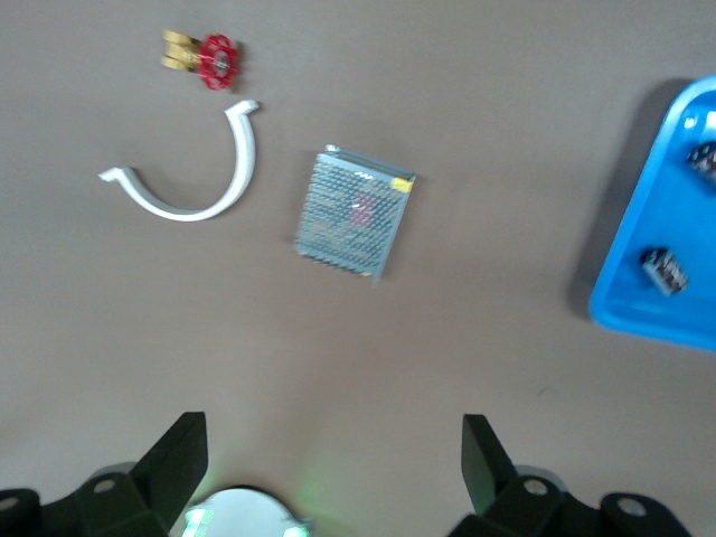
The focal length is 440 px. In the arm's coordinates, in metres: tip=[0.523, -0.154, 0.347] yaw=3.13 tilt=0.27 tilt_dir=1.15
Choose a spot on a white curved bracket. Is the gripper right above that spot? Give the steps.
White curved bracket: at (237, 114)
Going straight down, the gripper lands at: (383, 234)
Gap right in the image: about -0.151 m
Gap up in the image: about 0.123 m
Image right, in the arm's axes = (cos(yaw), sin(yaw)) = (cos(3.13), sin(3.13)) = (-1.000, 0.012)
Image up, in the arm's axes = (-sin(yaw), cos(yaw)) = (-0.012, -1.000)
Move = gap right * image right + gap up * image up = -0.151 * (-1.000, 0.012) + 0.123 * (-0.012, -1.000) = (0.150, -0.125) m
Target = tip + move = (0.523, -0.154) + (0.150, -0.125) = (0.673, -0.279) m
Distance to move = sqrt(0.150^2 + (-0.125)^2) = 0.195 m
Lined up (within 0.02 m)? 0.195 >= 0.02, so no
